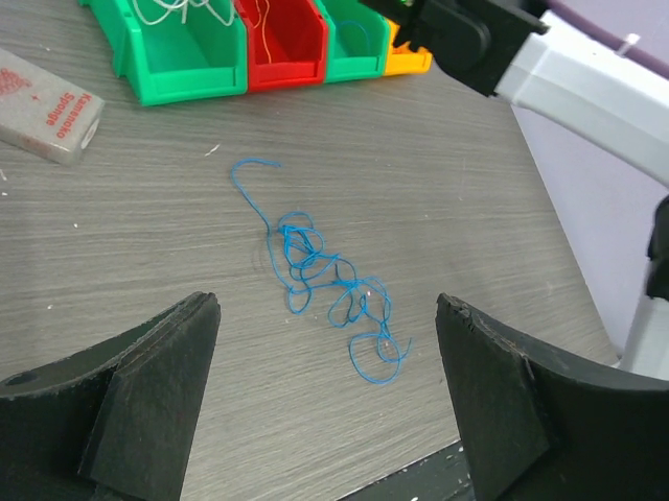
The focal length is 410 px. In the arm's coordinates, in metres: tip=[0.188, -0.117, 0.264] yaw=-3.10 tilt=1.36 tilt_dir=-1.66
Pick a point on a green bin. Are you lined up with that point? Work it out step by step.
Green bin: pixel (178, 84)
Spot straight below the gripper: (177, 386)
Error right in the picture ~ -0.051 m
Error up in the picture ~ 0.281 m
Picture right, in the arm's axes = (cos(yaw), sin(yaw)) = (cos(-3.10), sin(-3.10)) = (-0.999, -0.042)
Picture up, in the arm's axes = (-sin(yaw), cos(yaw)) = (0.042, -0.999)
Move = error right * picture right + error up * picture up = -0.051 * (-0.999, -0.042) + 0.281 * (0.042, -0.999) = (0.063, -0.279) m
New position = tip + move = (0.188, -0.117) + (0.063, -0.279) = (0.251, -0.396) m
Length of the move = sqrt(0.063**2 + (-0.279)**2) = 0.286 m
Lined up (within 0.02 m)? 0.286 >= 0.02, so no
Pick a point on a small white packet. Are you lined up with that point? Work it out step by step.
Small white packet: pixel (47, 113)
Spot straight below the gripper: (177, 386)
Error right in the picture ~ -0.144 m
Error up in the picture ~ 0.208 m
Picture right, in the arm's axes = (cos(yaw), sin(yaw)) = (cos(-3.10), sin(-3.10)) = (-0.999, -0.042)
Picture up, in the arm's axes = (-sin(yaw), cos(yaw)) = (0.042, -0.999)
Move = error right * picture right + error up * picture up = -0.144 * (-0.999, -0.042) + 0.208 * (0.042, -0.999) = (0.153, -0.202) m
New position = tip + move = (0.188, -0.117) + (0.153, -0.202) = (0.341, -0.319) m
Length of the move = sqrt(0.153**2 + (-0.202)**2) = 0.253 m
Lined up (within 0.02 m)? 0.253 >= 0.02, so no
